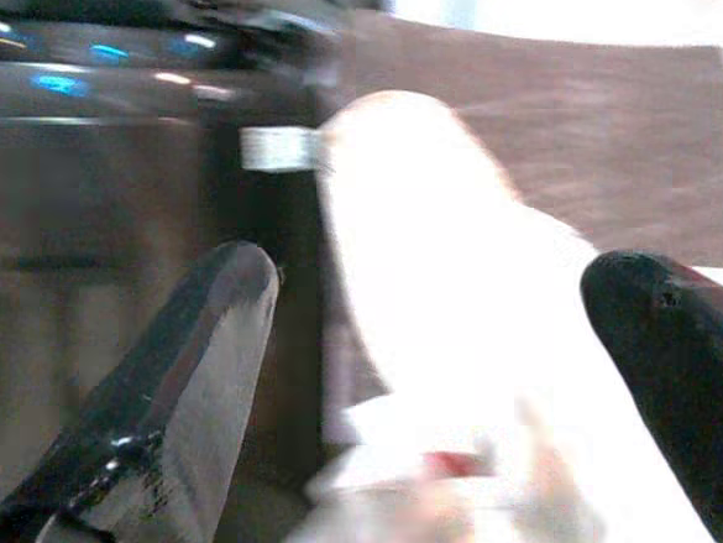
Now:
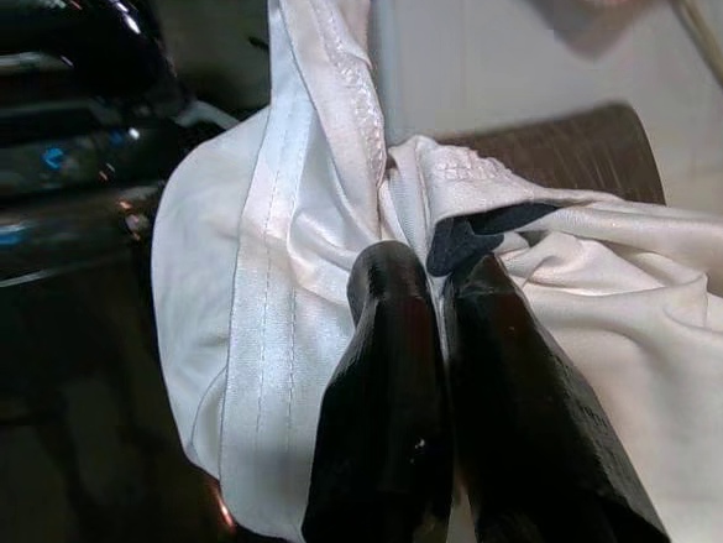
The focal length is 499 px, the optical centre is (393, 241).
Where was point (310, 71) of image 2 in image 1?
out of view
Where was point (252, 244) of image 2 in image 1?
out of view
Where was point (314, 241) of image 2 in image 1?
out of view
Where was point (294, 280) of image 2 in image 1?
out of view
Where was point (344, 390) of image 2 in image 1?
on the gripper
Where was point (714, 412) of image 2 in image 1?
out of view
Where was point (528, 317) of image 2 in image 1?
on the gripper
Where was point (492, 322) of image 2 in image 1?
on the gripper
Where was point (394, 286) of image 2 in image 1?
on the gripper
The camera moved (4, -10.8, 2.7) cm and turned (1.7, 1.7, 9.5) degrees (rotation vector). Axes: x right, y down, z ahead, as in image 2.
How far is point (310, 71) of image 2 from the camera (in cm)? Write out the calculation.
Match in image 1: out of view, so can't triangulate
Depth ≈ 12.4 cm
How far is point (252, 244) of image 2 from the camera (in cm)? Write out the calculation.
Match in image 1: out of view, so can't triangulate
Depth ≈ 12.2 cm
